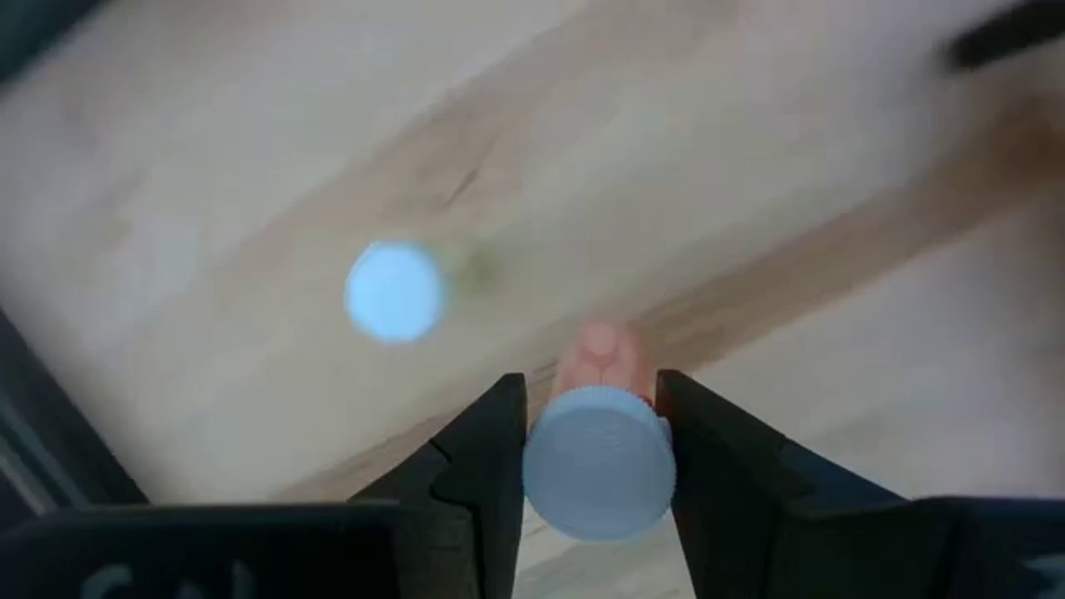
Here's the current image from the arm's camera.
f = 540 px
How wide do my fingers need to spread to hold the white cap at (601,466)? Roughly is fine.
1 inch
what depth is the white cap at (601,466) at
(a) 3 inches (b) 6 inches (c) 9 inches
(a) 3 inches
